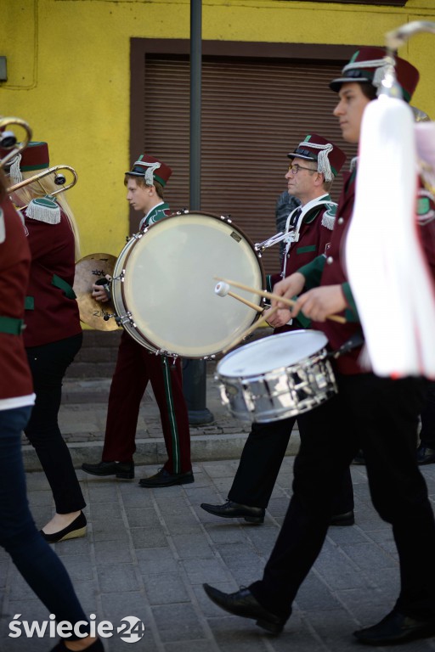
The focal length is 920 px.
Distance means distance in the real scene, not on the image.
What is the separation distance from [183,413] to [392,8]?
5606mm

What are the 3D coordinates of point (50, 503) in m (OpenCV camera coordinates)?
(-0.93, 0.98, 5.14)

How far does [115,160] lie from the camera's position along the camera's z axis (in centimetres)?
881

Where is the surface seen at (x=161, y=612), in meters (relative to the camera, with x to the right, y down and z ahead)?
(-0.22, 1.13, 3.63)

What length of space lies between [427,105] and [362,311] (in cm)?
713

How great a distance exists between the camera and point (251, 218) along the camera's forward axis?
365 inches

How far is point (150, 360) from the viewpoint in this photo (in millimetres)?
5355

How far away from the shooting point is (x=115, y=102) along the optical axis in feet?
28.7

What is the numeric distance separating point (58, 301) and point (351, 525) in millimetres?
1853

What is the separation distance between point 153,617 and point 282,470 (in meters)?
2.36

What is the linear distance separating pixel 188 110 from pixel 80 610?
662 centimetres

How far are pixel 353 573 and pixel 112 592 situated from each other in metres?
1.05

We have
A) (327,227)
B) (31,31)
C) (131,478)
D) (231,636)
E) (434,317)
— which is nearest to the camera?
(434,317)

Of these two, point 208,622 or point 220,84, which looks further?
point 220,84

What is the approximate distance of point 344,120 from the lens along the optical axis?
316 cm

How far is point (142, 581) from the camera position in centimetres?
398

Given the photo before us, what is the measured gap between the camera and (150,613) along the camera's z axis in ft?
11.9

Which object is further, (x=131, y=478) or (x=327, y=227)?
(x=131, y=478)

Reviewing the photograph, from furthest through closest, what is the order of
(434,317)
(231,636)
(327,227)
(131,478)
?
1. (131,478)
2. (327,227)
3. (231,636)
4. (434,317)

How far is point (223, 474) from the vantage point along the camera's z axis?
19.0 ft

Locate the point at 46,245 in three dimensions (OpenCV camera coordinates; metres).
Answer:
(-0.81, -0.38, 4.39)

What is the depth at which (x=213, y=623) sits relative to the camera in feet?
11.6

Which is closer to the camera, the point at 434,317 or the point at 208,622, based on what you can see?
the point at 434,317
